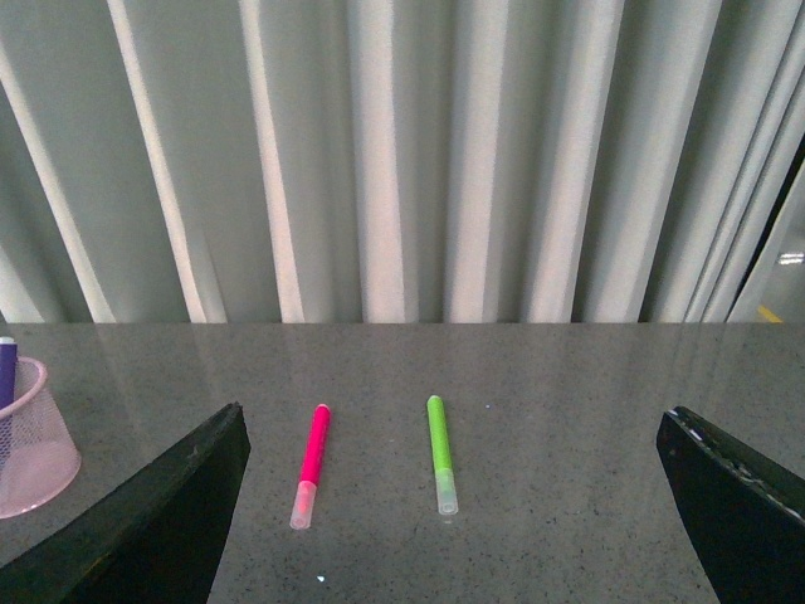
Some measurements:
Need to align with the pink pen @ column 315, row 456: what's my horizontal and vertical correction?

left by 8.7 cm, then down by 26.7 cm

Estimate how much forward motion is left before the fingertips draw even with the lime-green marker @ column 443, row 464.

23.2 cm

What left-right and up-down translation of the end effector aligns it with the lime-green marker @ column 443, row 464, leaving depth alone?

right by 2.6 cm, then down by 26.5 cm

Compute the distance along the gripper's forward axis from the finger tips to the pink pen @ column 315, row 456.

24.3 cm

